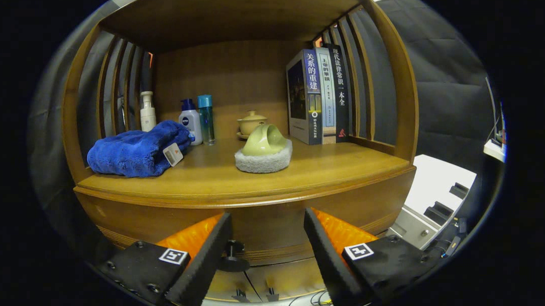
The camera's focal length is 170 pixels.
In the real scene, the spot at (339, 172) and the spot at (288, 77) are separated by 36.6 centimetres, point to point.
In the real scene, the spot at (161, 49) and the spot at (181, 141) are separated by 41.8 centimetres, point to point.
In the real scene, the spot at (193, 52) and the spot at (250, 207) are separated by 55.7 centimetres, point to point.
